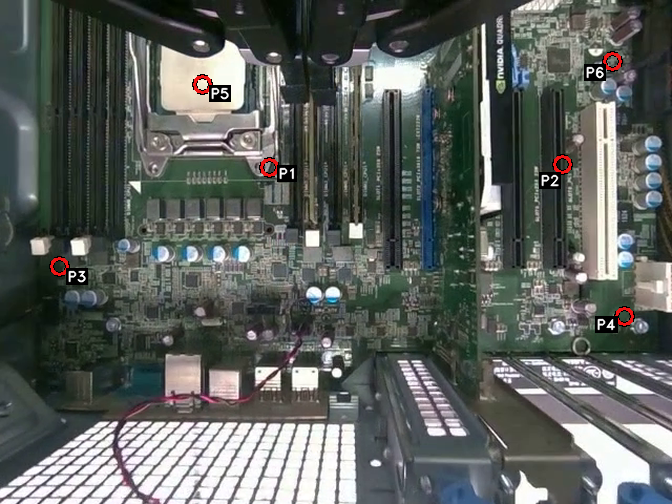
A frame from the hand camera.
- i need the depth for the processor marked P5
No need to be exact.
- 8 inches
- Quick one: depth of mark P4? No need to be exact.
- 8 inches
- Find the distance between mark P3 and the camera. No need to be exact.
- 9 inches
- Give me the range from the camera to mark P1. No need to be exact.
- 8 inches
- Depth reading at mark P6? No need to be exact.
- 8 inches
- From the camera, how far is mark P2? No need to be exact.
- 8 inches
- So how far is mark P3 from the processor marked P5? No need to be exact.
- 5 inches
